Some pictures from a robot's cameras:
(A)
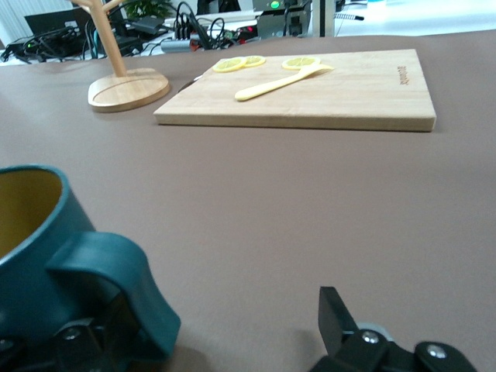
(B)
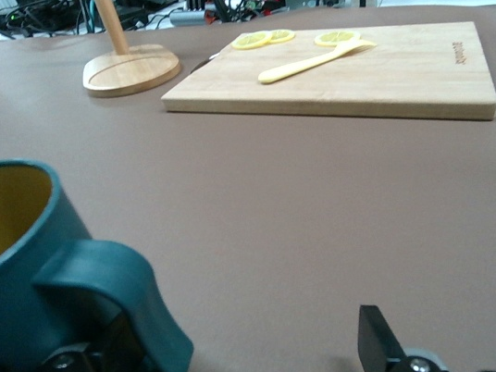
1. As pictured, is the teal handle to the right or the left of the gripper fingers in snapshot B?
left
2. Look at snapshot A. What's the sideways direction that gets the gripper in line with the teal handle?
left
